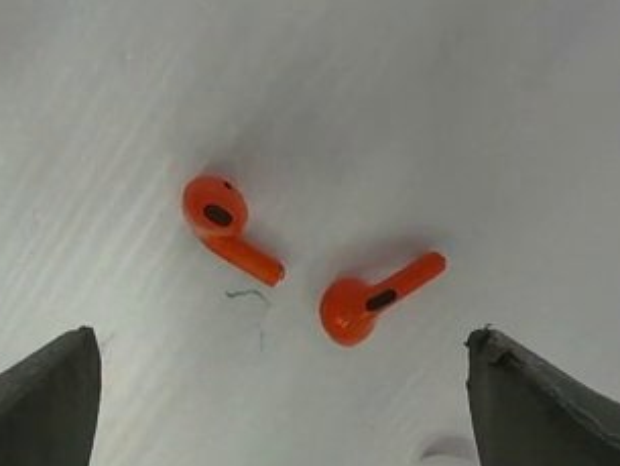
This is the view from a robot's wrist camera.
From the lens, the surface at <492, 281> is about 0.20 meters away.
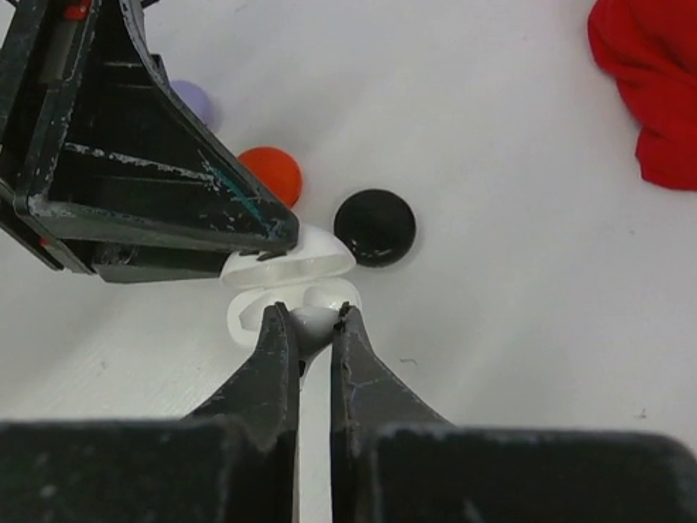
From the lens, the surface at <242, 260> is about 0.18 meters away.
